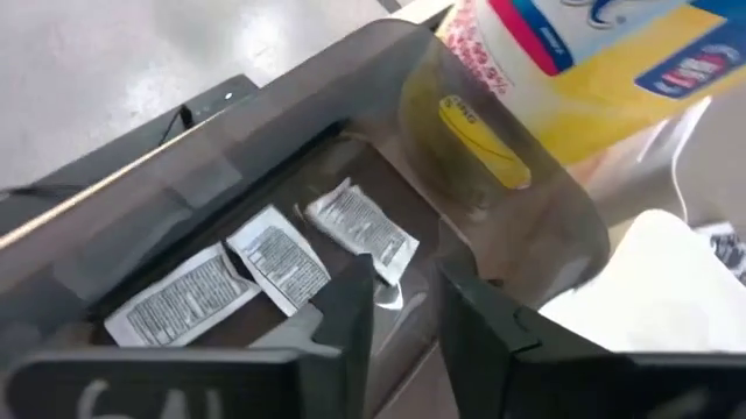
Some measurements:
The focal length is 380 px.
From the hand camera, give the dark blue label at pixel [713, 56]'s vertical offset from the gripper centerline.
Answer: 2.4 inches up in the wrist view.
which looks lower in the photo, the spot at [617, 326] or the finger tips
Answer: The spot at [617, 326] is lower in the photo.
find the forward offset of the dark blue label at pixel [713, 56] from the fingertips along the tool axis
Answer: Estimated 1.0 inches.
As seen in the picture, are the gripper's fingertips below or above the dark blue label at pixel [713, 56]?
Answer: The gripper's fingertips appear below the dark blue label at pixel [713, 56] in the picture.
